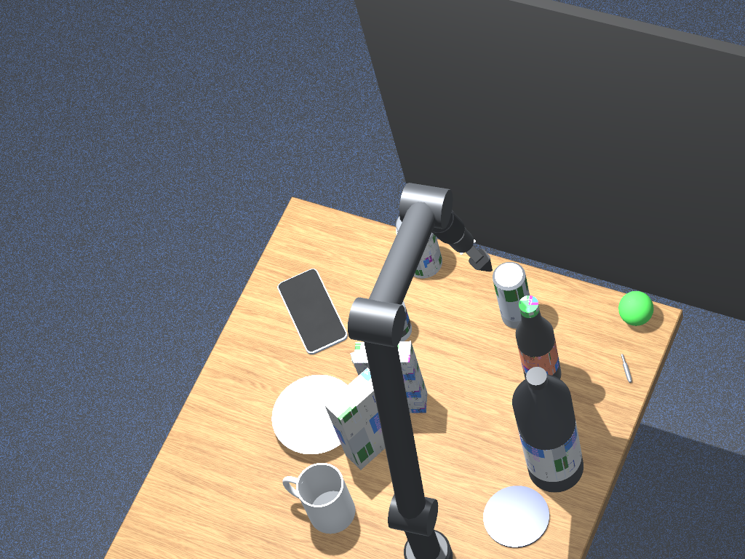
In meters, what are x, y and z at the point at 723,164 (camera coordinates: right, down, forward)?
(0.616, -0.201, 3.445)

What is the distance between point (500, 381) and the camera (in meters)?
3.19

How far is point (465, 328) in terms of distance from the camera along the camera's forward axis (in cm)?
325.5

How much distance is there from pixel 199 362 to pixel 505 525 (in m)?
1.17

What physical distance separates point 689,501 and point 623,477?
134 mm

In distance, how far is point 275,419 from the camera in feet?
10.51

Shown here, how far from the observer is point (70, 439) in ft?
13.19

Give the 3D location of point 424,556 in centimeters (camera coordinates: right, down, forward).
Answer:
(7.9, 42.3, 299.6)

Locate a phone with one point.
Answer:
[312,311]

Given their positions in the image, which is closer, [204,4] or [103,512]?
[103,512]

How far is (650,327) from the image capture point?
3.20 meters

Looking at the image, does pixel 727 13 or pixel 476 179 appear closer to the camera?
pixel 476 179

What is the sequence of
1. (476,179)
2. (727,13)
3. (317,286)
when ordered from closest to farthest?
1. (317,286)
2. (476,179)
3. (727,13)

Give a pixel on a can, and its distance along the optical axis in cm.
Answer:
(510, 291), 313.0 cm

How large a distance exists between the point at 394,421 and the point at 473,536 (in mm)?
442

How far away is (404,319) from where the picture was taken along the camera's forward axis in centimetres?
257.3

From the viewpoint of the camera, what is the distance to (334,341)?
3.28 metres

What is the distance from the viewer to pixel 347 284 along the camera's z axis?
3337 mm

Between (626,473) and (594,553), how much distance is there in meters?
0.17
